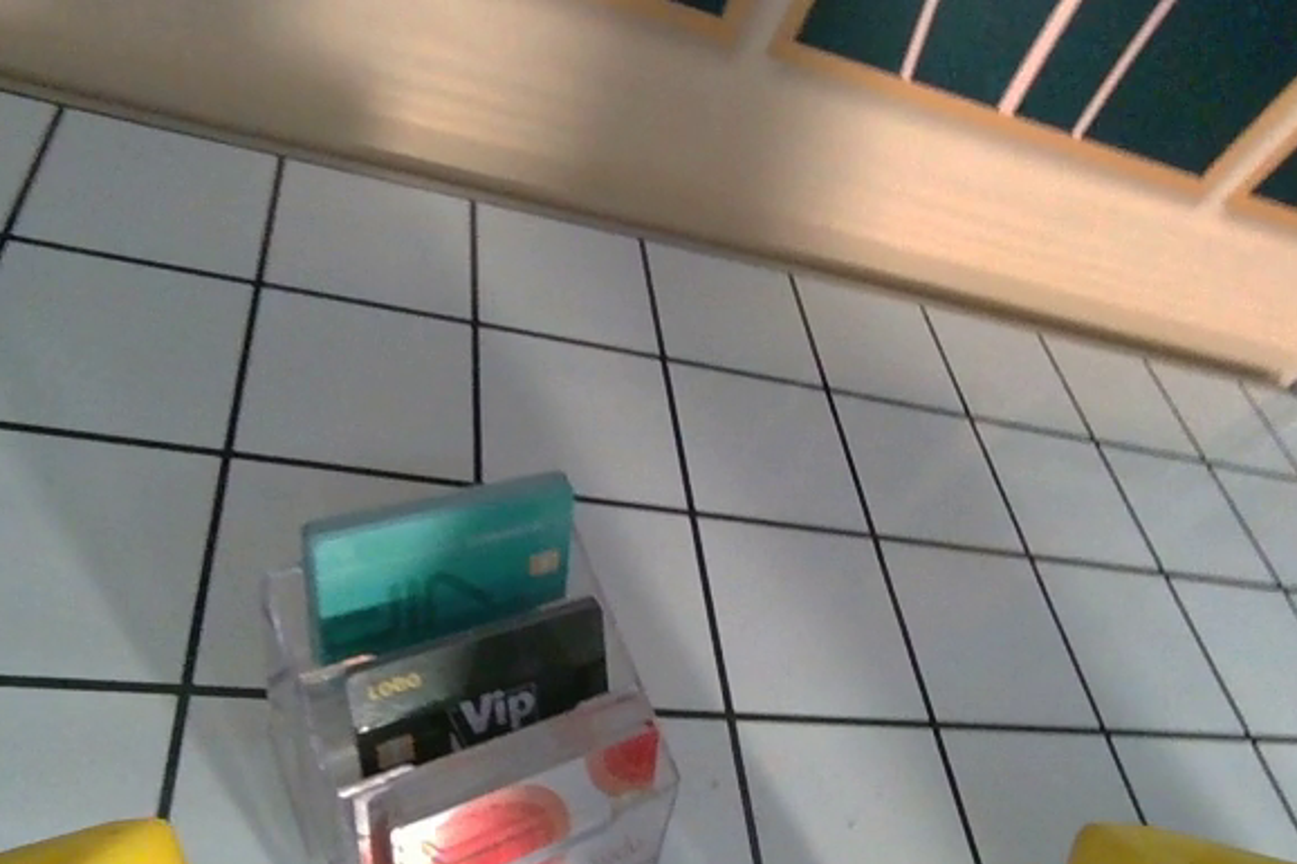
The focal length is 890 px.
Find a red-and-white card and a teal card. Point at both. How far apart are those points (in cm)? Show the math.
Red-and-white card: pixel (492, 831), depth: about 25.1 cm
Teal card: pixel (438, 580), depth: about 27.6 cm
Offset in the image plane: about 7.3 cm
Depth offset = 27.6 - 25.1 = 2.5 cm
Distance = sqrt(offset in the image plane^2 + depth offset^2) = sqrt(7.3^2 + 2.5^2) = 7.7 cm
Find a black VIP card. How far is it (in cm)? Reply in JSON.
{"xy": [485, 701], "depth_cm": 27.2}
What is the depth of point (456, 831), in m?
0.243
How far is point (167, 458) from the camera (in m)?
0.334
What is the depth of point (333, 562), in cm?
25.2
